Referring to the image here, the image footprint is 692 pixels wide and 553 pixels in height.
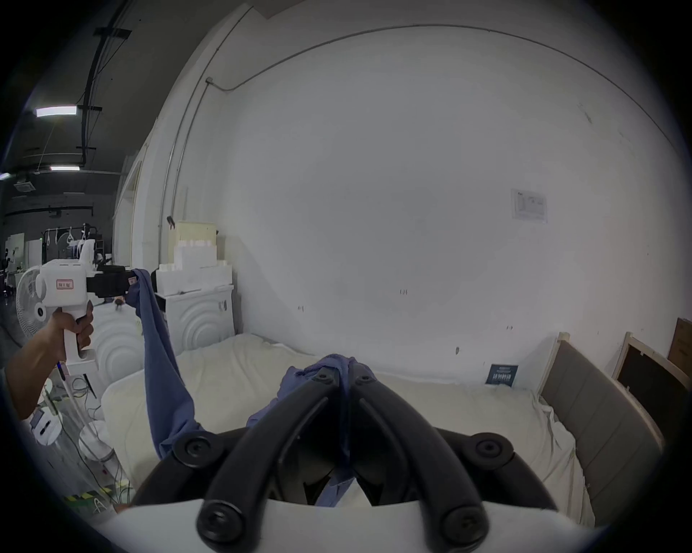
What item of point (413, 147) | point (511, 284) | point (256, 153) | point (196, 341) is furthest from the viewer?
point (256, 153)

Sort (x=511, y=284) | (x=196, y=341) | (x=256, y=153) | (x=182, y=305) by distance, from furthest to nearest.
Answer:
(x=256, y=153) → (x=196, y=341) → (x=182, y=305) → (x=511, y=284)

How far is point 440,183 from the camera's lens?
927 mm

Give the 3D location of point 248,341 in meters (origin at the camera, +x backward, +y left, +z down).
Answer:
(-1.243, 0.663, 0.442)

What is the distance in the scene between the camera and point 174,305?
0.98 m

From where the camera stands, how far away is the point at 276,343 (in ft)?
4.50

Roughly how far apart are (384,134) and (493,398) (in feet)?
5.10

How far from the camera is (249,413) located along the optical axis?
2.104ft

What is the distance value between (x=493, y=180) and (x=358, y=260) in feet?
2.87

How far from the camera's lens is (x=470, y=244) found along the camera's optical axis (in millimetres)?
900

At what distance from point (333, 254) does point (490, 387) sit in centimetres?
118.2

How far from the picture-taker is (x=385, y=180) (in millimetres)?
1040

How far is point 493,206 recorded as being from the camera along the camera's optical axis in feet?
2.72

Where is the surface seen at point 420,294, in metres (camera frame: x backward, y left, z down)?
(-1.024, -0.387, 0.092)

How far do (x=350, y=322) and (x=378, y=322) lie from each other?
166mm

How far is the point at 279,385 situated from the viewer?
0.86 metres

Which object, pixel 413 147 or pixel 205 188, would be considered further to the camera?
pixel 205 188

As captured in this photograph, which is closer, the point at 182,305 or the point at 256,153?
the point at 182,305

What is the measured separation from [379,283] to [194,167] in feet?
7.38

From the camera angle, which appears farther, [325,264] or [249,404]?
[325,264]

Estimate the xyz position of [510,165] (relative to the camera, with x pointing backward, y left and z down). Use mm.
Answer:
(-752, -878, -593)

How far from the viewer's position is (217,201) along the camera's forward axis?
1.67m

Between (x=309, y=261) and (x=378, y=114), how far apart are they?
3.415 ft
